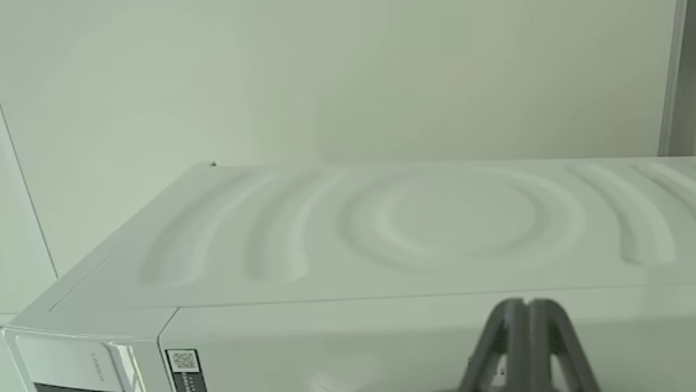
- For this image, determine the depth of the point at (x=574, y=82).
[1] 523 mm
[2] 1042 mm
[3] 2076 mm
[4] 262 mm
- 2
- Relative to the camera, is the point at (x=299, y=259) farther off than the point at (x=398, y=121)?
[1] Yes
[2] No
- 2
- How far would I have to move to get from the point at (x=689, y=271) to the point at (x=299, y=259) in a straight line?
[1] 1053 mm
[2] 376 mm
[3] 629 mm
- 2
- What's the range from the camera to the point at (x=64, y=302)?
[1] 136 mm
[2] 1170 mm
[3] 570 mm
[4] 278 mm
- 3
- Of the point at (x=689, y=271) and the point at (x=244, y=27), is the latter farther from the camera?
[1] Yes
[2] No
- 1
- What distance is the point at (x=47, y=181) from the camera at?
[1] 1192 mm
[2] 1761 mm
- 1
- how far is the point at (x=398, y=121) from the point at (x=47, y=181) in real life
[1] 1275 mm
[2] 599 mm
- 2
